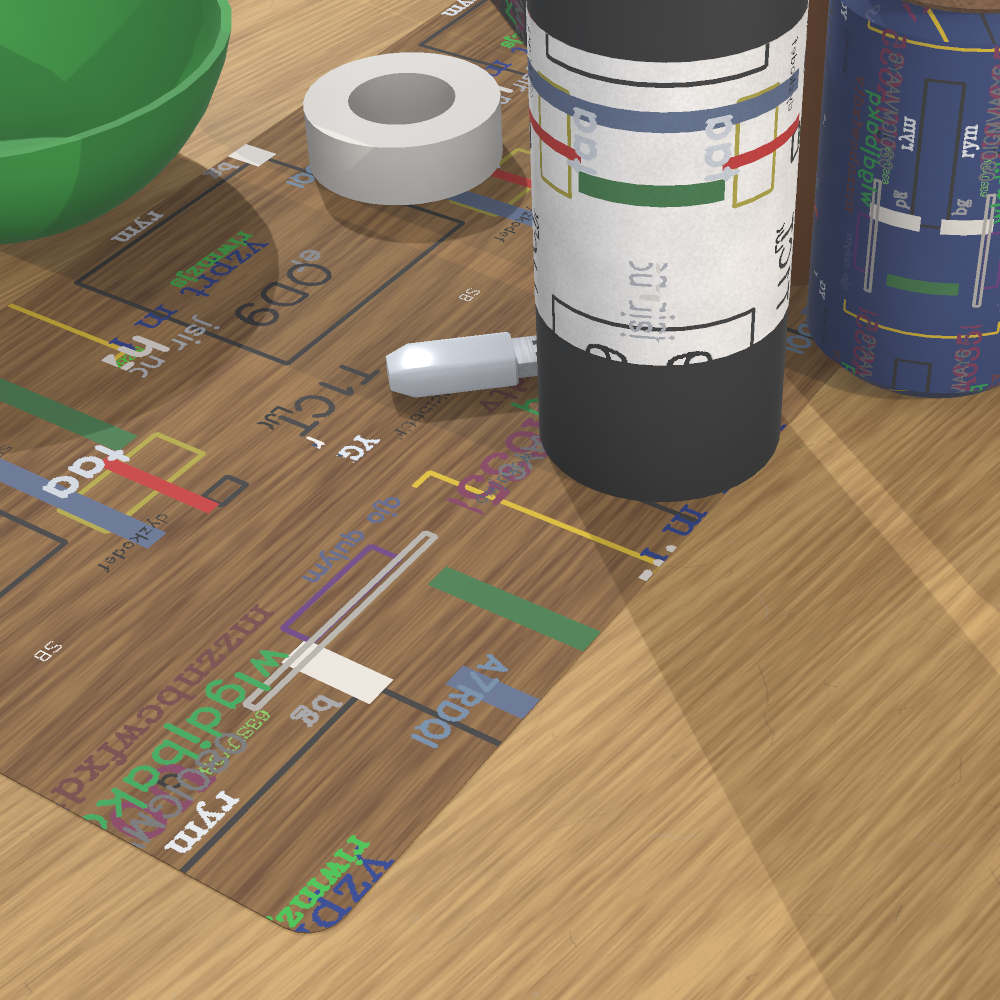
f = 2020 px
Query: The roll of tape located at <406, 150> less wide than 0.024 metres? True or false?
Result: false
